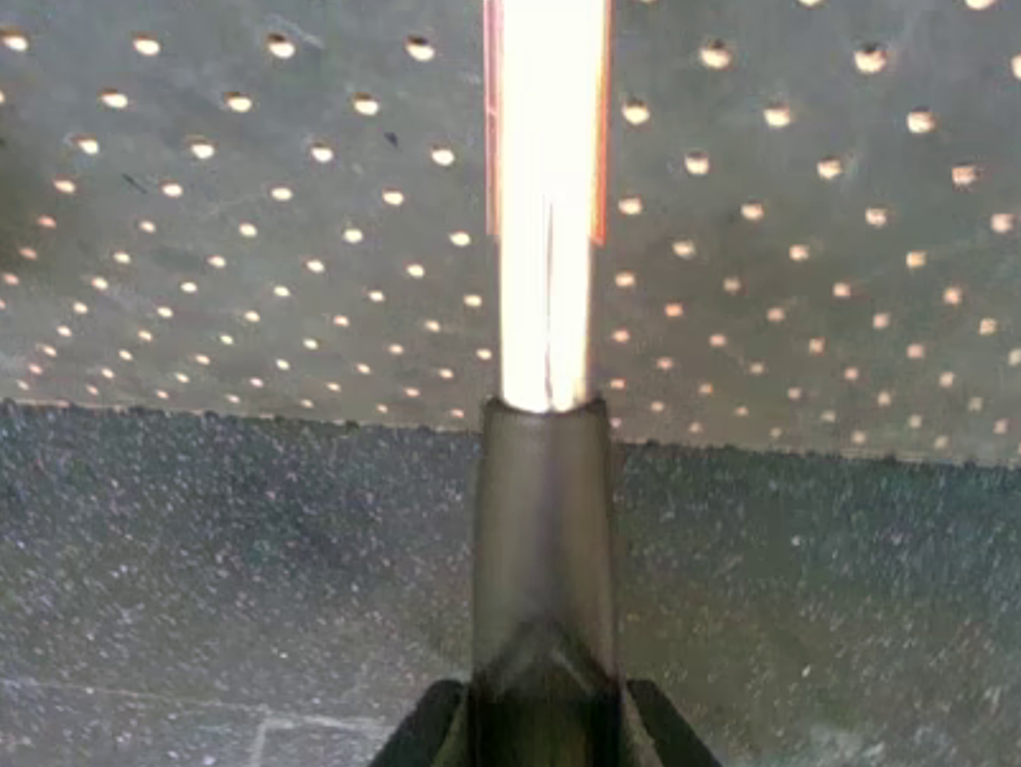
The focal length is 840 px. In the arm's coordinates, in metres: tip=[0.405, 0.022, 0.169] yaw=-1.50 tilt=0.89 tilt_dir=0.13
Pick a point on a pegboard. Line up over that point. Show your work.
Pegboard: at (984, 248)
Going straight down, the gripper lands at: (542, 692)
Gap right in the image ≈ 0.089 m
Gap up in the image ≈ 0.098 m
Image right, in the arm's axes = (cos(yaw), sin(yaw)) = (cos(-1.50), sin(-1.50)) = (0.071, -0.997)
Image up, in the arm's axes = (-sin(yaw), cos(yaw)) = (0.997, 0.071)
Move = gap right * image right + gap up * image up = 0.089 * (0.071, -0.997) + 0.098 * (0.997, 0.071) = (0.104, -0.082) m
Goal = tip + move = (0.405, 0.022) + (0.104, -0.082) = (0.509, -0.060) m
Length of the move = sqrt(0.104^2 + (-0.082)^2) = 0.132 m
Lined up before moving (within 0.02 m)? 0.132 >= 0.02, so no
